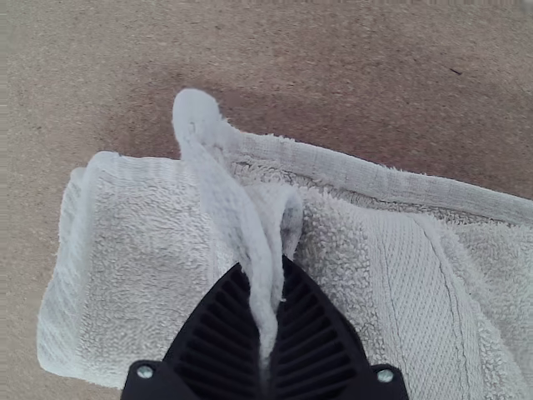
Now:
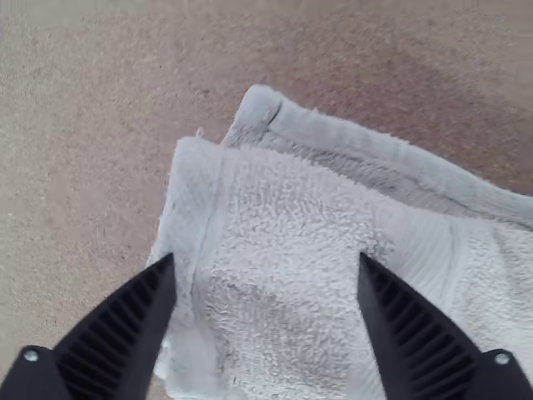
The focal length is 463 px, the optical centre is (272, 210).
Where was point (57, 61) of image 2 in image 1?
out of view
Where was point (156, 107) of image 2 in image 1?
[9, 142]
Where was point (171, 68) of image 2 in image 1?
[17, 109]
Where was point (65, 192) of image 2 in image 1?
out of view
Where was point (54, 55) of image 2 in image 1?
out of view
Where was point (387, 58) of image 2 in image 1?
[180, 67]
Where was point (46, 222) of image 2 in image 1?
out of view
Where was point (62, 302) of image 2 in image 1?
out of view
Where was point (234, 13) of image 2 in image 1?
[58, 52]
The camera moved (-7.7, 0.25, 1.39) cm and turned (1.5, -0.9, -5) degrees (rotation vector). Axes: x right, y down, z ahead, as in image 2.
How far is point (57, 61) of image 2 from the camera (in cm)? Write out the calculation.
Same point in image 1: out of view, so can't triangulate
Estimated depth ≈ 18.3 cm
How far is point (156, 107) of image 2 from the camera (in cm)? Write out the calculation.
Same point in image 1: (9, 142)
Lens distortion: too large to triangulate
Estimated depth ≈ 18.0 cm
